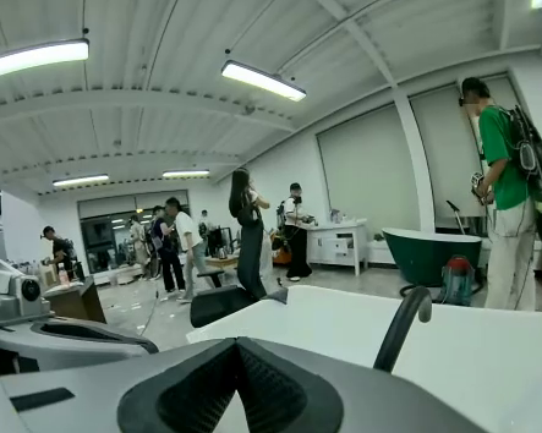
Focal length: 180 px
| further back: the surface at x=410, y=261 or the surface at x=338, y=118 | The surface at x=338, y=118. |
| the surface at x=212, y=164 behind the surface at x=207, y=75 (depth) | 2.53 m. |
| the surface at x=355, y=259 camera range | 2.69 m. |
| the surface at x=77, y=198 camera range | 3.45 m. |
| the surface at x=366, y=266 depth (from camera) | 2.97 m. |
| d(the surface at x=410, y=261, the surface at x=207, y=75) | 3.35 m. |
